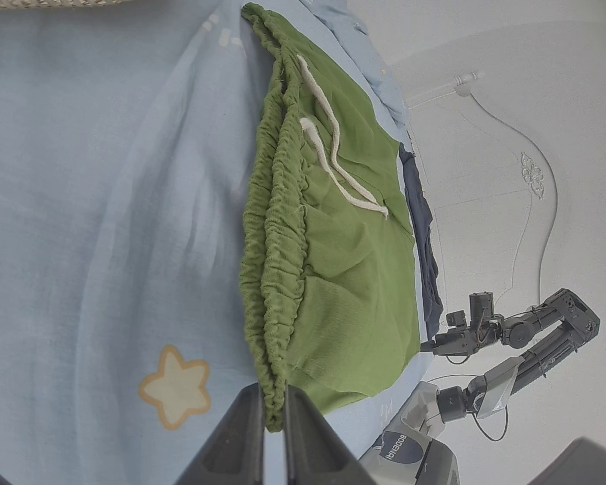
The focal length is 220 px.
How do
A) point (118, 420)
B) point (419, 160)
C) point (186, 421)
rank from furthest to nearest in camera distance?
point (419, 160) → point (186, 421) → point (118, 420)

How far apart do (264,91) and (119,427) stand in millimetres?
240

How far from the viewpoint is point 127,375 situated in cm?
5.9

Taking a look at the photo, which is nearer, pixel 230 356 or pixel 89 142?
pixel 89 142

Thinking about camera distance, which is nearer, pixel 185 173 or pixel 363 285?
pixel 185 173

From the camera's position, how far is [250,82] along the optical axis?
0.162 m

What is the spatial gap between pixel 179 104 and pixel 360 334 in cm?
16.4

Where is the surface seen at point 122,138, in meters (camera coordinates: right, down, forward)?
(-0.078, -0.050, 0.076)

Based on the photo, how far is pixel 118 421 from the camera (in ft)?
0.162

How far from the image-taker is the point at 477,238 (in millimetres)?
868

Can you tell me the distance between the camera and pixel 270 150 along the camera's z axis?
122mm

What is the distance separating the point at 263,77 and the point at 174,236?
0.565ft

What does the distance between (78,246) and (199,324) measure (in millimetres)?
62

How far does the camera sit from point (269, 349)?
8.4cm

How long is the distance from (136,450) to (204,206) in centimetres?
11.8

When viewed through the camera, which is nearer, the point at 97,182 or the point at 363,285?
the point at 97,182

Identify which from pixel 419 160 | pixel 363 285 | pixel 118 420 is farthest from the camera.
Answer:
pixel 419 160

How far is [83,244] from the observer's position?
58 millimetres

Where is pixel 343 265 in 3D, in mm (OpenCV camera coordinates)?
(23, 13, 123)

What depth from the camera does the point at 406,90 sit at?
1332 mm

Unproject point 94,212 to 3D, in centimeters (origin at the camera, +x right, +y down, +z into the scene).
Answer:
(-7.9, -1.4, 6.4)

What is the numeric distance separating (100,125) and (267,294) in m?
0.107

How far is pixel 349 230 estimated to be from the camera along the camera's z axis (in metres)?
0.137
